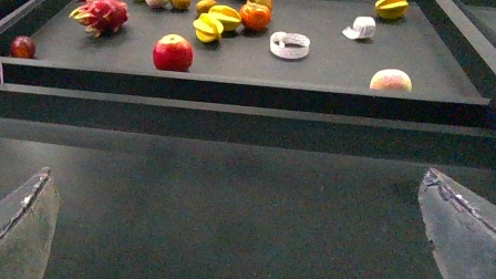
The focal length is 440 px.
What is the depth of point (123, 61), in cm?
109.8
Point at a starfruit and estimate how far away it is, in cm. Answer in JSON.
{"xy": [390, 8], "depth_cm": 128.9}
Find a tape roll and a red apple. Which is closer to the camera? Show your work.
Tape roll: at (289, 47), depth ≈ 114.1 cm
Red apple: at (172, 50), depth ≈ 101.2 cm
Depths: 101.2 < 114.1
Closer: red apple
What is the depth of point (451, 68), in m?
1.051
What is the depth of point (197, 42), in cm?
118.9
